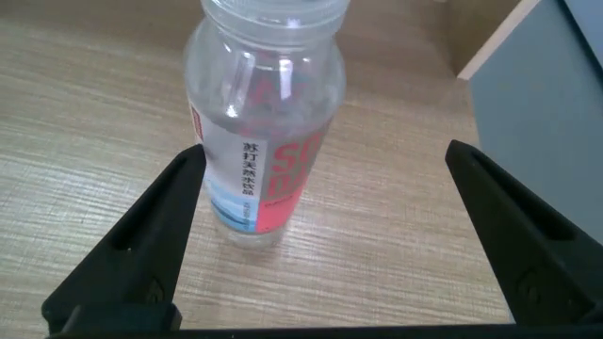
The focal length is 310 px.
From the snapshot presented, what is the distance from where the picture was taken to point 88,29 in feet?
0.950

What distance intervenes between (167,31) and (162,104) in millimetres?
91

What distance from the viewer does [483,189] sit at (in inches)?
3.70

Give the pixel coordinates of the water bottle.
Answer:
(262, 132)

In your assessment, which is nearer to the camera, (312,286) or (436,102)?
(312,286)

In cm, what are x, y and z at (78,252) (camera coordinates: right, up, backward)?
(-14.6, -5.7, -20.3)

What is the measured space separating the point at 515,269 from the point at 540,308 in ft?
0.034

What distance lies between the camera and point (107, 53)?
0.921ft

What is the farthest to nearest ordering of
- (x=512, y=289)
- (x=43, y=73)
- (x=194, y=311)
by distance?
(x=43, y=73) > (x=194, y=311) > (x=512, y=289)

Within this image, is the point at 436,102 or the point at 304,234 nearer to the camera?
the point at 304,234

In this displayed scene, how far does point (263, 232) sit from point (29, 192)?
17.2 centimetres

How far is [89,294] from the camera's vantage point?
6.3 cm

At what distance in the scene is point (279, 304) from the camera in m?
0.209

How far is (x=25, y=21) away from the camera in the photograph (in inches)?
11.10

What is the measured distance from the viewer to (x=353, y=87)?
0.311 m

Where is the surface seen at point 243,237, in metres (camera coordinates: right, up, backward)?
(-0.037, -0.047, -0.205)

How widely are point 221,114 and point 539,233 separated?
0.302 feet

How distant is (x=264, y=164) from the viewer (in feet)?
0.373
